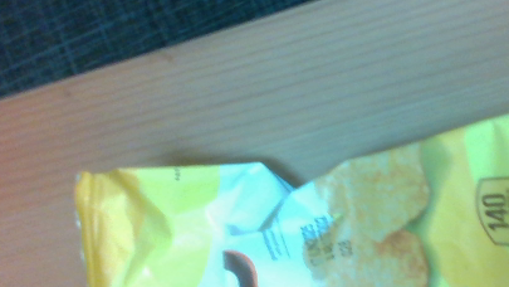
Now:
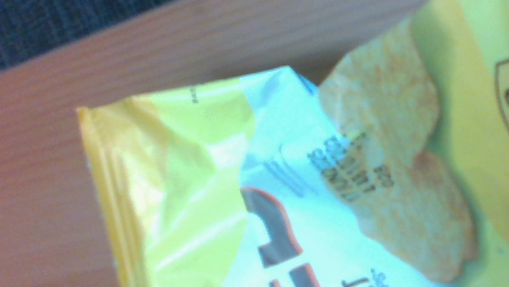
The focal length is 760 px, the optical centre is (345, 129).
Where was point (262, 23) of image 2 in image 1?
[102, 112]
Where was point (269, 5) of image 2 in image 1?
[109, 99]
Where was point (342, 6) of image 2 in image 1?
[169, 102]
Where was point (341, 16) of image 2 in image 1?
[168, 110]
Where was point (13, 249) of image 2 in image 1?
out of view
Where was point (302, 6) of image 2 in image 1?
[136, 101]
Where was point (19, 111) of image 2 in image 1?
out of view
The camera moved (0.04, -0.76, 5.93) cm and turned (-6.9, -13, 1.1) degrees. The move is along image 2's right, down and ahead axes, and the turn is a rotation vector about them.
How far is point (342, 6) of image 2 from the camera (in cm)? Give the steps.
Same point in image 1: (169, 102)
Lens distortion: small
Corrected for the turn = (169, 102) rotated by (6.9, 13, -1.1) degrees = (342, 13)
Shift in y = 13 − 6 = 7 px, too small to triangulate
Depth ≈ 19.3 cm
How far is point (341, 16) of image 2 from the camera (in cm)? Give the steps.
Same point in image 1: (168, 110)
Lens distortion: small
Corrected for the turn = (168, 110) rotated by (6.9, 13, -1.1) degrees = (342, 21)
Shift in y = 21 − 16 = 5 px, too small to triangulate
Depth ≈ 19.4 cm
